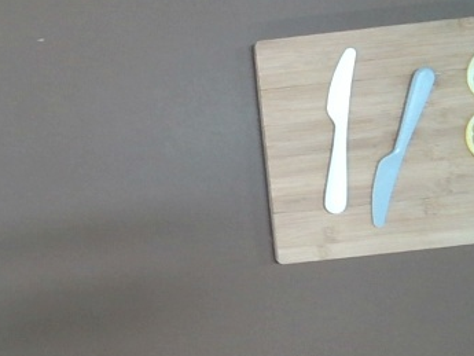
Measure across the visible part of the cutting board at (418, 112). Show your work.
Real size ≈ 23.6 cm
Edge pixels: (409, 25), (433, 246)
Size in the image = √((433 − 409)² + (246 − 25)²) = 222 px
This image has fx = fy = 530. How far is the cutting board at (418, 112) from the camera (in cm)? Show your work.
Depth = focal length × real size ÷ size in the image = 530 × 23.6 ÷ 222 = 56.3 cm
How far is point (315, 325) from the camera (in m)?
0.582
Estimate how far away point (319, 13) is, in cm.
56.9
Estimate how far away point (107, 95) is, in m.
0.577
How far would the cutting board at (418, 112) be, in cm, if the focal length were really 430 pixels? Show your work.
Depth = focal length × real size ÷ size in the image = 430 × 23.6 ÷ 222 = 45.7 cm
